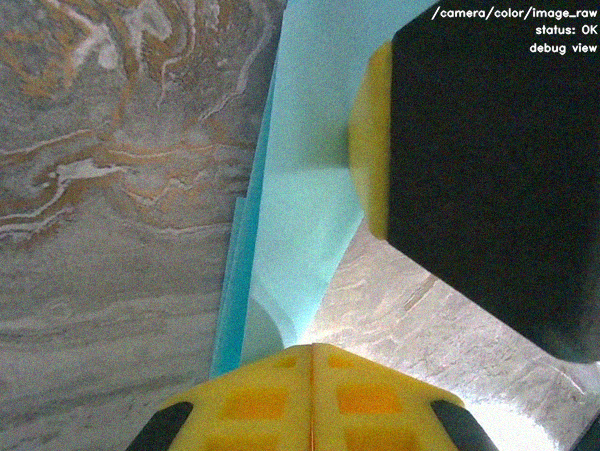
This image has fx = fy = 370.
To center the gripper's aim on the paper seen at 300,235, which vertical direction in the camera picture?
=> Go up.
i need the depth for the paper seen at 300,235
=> It's roughly 3.9 inches from the lens.
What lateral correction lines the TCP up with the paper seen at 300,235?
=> 0.1 inches to the left.
